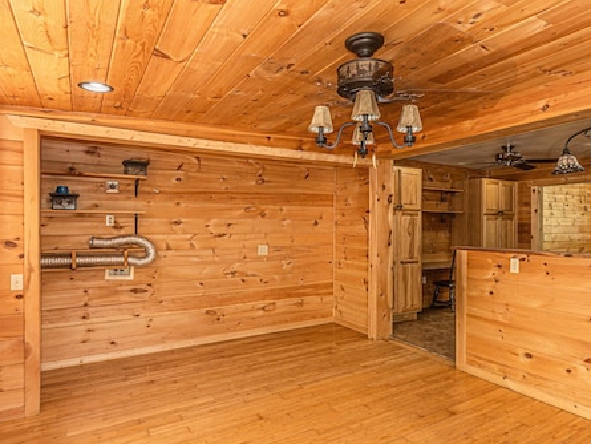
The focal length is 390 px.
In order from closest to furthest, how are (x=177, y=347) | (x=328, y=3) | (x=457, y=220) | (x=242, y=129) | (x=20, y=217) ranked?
(x=328, y=3)
(x=20, y=217)
(x=242, y=129)
(x=177, y=347)
(x=457, y=220)

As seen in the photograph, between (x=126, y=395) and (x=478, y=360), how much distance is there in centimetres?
312

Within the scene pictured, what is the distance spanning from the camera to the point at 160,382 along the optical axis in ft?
11.7

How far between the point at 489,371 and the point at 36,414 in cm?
372

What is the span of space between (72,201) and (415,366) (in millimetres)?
3707

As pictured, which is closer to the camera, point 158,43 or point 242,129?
point 158,43

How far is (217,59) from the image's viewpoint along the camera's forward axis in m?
2.15

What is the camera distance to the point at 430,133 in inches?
139

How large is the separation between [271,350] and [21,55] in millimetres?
3388

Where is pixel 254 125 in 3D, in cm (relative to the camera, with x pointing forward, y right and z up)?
(367, -37, 89)

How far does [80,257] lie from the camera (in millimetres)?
3957

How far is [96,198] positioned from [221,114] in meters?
1.78

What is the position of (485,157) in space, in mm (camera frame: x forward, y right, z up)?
(5506, 2789, 942)

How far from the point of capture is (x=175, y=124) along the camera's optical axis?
3556 millimetres

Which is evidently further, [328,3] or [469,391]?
[469,391]

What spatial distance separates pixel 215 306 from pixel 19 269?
2.12 metres

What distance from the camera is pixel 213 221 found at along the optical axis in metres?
4.71

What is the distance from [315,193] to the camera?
534 cm

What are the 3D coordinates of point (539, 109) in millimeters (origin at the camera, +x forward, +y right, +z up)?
(2565, 1683, 771)

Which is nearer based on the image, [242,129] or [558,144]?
[242,129]

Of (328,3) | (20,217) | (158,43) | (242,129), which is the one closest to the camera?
(328,3)

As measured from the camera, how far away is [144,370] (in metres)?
3.86

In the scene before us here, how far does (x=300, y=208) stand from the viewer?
17.2ft
